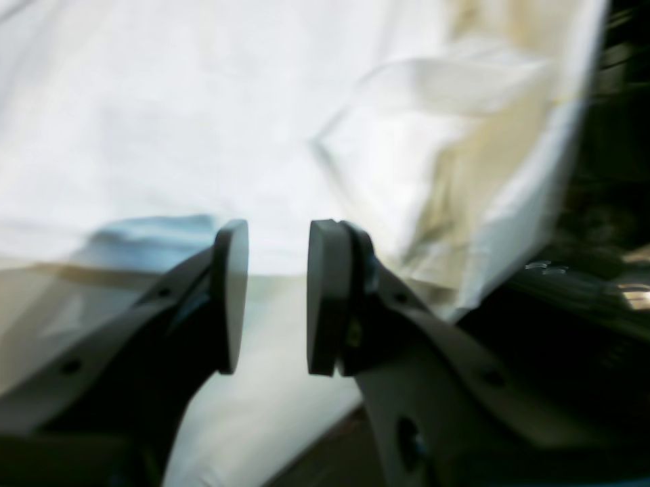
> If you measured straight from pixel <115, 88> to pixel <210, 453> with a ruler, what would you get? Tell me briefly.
7.6 inches or so.
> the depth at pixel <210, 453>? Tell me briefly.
Approximately 8.0 inches.
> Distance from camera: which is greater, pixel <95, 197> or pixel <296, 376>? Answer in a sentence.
Pixel <296, 376> is deeper.
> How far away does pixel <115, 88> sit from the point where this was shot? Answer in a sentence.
Its depth is about 4.3 inches.
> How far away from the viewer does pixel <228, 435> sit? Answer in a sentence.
It's about 8.2 inches away.
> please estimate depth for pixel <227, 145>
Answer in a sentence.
The camera is 5.7 inches from pixel <227, 145>.
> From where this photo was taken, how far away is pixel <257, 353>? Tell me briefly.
Roughly 8.0 inches from the viewpoint.
